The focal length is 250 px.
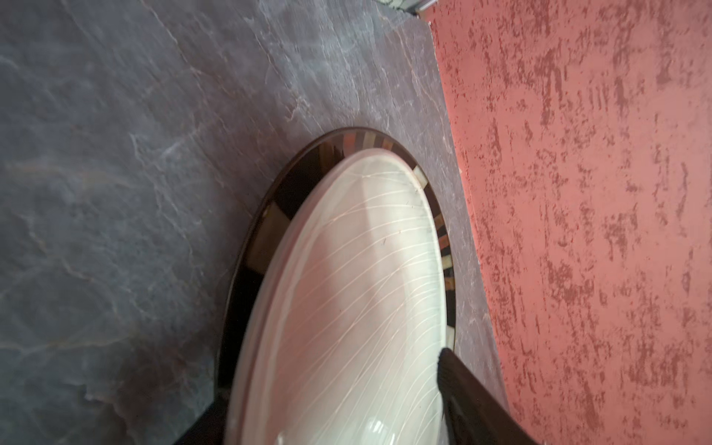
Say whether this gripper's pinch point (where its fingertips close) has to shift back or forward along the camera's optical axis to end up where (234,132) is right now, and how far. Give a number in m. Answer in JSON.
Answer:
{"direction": "forward", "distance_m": 0.027}

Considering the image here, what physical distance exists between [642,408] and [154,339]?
2.078 ft

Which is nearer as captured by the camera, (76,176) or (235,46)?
(76,176)

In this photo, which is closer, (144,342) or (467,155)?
(144,342)

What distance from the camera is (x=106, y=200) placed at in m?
0.085

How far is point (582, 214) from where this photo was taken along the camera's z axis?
0.338 metres

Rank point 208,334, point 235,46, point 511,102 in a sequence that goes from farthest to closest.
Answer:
point 511,102
point 235,46
point 208,334

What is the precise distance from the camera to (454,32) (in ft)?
1.136

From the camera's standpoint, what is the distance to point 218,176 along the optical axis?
0.371 feet

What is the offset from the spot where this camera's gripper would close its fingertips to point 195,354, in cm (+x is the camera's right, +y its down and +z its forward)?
(-6.2, -0.1, 0.6)

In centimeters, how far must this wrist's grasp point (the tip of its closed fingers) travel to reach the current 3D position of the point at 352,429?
7.0

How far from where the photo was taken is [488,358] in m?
0.412

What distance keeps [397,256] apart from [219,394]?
0.129 metres

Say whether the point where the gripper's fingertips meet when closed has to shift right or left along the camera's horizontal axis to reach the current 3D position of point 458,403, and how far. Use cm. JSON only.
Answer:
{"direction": "right", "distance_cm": 3.3}

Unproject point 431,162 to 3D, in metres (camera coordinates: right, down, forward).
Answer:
(0.095, -0.066, 0.302)

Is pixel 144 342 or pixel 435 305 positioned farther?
pixel 435 305

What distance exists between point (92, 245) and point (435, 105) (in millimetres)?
346

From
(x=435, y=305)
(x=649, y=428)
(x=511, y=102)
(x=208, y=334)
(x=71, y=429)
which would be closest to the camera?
(x=71, y=429)

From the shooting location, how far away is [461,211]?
37.0 cm

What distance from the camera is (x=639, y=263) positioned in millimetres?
322

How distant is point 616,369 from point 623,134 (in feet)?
1.093

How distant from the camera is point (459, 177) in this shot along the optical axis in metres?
0.376

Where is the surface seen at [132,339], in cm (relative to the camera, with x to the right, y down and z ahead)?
(-7.7, 3.8, 8.7)

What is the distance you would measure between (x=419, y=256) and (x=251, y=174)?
13.8 centimetres

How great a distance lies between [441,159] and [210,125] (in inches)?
11.11

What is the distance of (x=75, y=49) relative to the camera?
82mm

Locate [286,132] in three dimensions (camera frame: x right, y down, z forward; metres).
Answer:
(-0.038, -0.048, 0.143)
